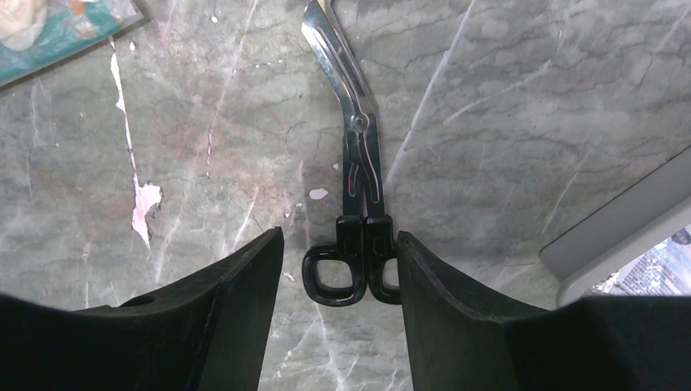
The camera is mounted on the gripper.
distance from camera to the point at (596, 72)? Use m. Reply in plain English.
Close to 0.140m.
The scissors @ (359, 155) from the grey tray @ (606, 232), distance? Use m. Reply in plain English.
I'd say 0.107m.
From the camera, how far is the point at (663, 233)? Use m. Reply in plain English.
Somewhere near 0.127m.
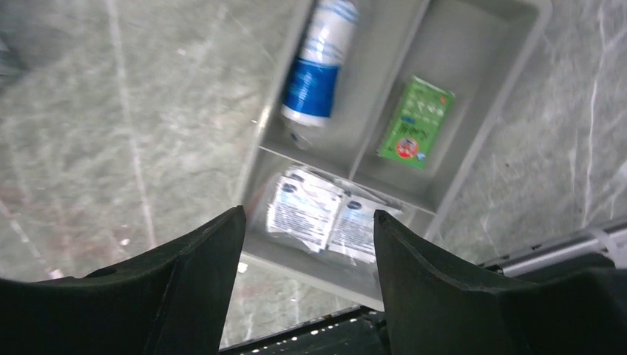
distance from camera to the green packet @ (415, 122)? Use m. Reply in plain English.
Close to 0.223m.
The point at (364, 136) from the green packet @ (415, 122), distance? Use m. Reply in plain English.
I'd say 0.039m.
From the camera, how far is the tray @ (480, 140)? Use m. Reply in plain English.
Somewhere near 0.232m.
